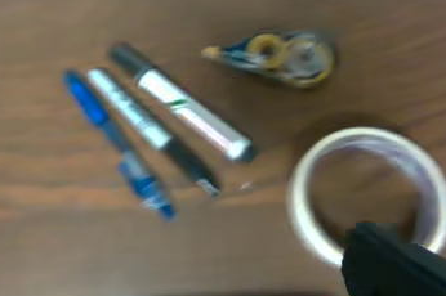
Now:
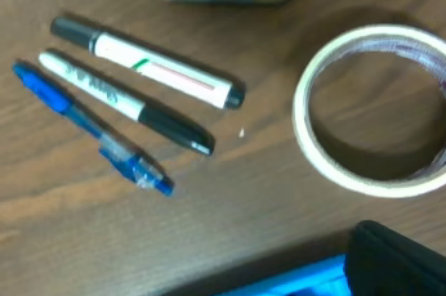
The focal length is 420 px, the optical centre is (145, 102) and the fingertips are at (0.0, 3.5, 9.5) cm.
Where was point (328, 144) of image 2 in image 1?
[316, 216]
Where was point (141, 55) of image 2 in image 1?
[178, 97]
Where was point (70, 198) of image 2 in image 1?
[78, 199]
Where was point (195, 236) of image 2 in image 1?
[182, 262]
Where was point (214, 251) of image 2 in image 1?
[195, 280]
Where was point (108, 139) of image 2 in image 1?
[130, 157]
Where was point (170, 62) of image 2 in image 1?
[203, 109]
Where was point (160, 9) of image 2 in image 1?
[204, 65]
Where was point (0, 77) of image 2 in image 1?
[49, 78]
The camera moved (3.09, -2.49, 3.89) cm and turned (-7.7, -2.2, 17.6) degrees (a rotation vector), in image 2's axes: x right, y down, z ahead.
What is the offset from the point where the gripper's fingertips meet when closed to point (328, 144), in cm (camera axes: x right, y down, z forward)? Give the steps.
Match in image 1: (316, 216)
Lens distortion: small
Corrected for the turn = (316, 216) rotated by (7.7, 2.2, -17.6) degrees = (350, 101)
Shift in y = 101 - 144 = -43 px
Pixels from centre = 101 - 102 = -1 px
Depth = (focal length × move down - pixels from centre × move ahead) / shift = (420 × (-2.49) - (-1) × 3.89) / (-43) = (-1045.8 - (-3.89)) / (-43) = -1041.91 / (-43) = 24.2 cm
Right of the camera = (x - centre x) × depth / focal length = (328 - 145) × 24.2 / 420 = 10.5 cm
Down from the camera = (y - centre y) × depth / focal length = (144 - 102) × 24.2 / 420 = 2.4 cm
From the fingertips = (right, down, depth) - fingertips = (10.5, 2.4, 24.2) - (0.0, 3.5, 9.5) = (10.5, -1.1, 14.7) cm
Would the fingertips close on that exact spot? no
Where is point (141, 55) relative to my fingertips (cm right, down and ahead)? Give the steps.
Match in image 1: (178, 97)
Lens distortion: small
Corrected for the turn = (178, 97) rotated by (7.7, 2.2, -17.6) degrees = (183, 28)
Shift in x = 183 - 141 = 42 px
Pixels from centre = 183 - 145 = 38 px
Depth = (focal length × move right - pixels from centre × move ahead) / shift = (420 × 3.09 - 38 × 3.89) / 42 = (1297.8 - 147.82) / 42 = 1149.98 / 42 = 27.4 cm
Right of the camera = (x - centre x) × depth / focal length = (141 - 145) × 27.4 / 420 = -0.3 cm
Down from the camera = (y - centre y) × depth / focal length = (55 - 102) × 27.4 / 420 = -3.1 cm
From the fingertips = (right, down, depth) - fingertips = (-0.3, -3.1, 27.4) - (0.0, 3.5, 9.5) = (-0.3, -6.6, 17.9) cm
Would the fingertips close on that exact spot? no
